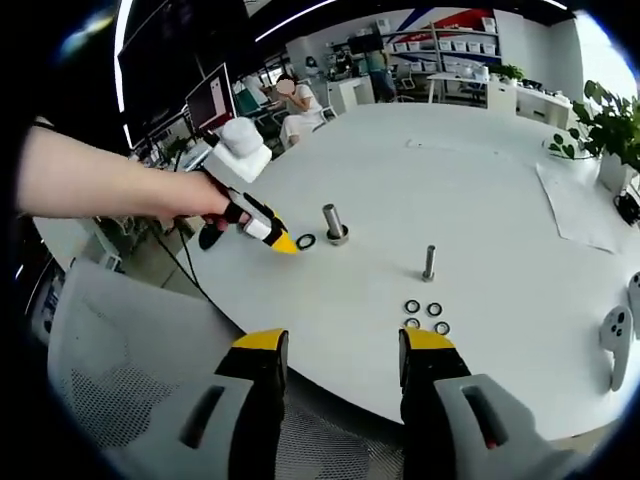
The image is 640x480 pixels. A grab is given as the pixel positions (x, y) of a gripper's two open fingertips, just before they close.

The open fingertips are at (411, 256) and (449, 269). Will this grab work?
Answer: Yes

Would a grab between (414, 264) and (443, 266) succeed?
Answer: Yes

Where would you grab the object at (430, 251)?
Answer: [[416, 279], [441, 251]]

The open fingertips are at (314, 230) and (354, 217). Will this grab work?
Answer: Yes

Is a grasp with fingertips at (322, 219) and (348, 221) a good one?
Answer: Yes

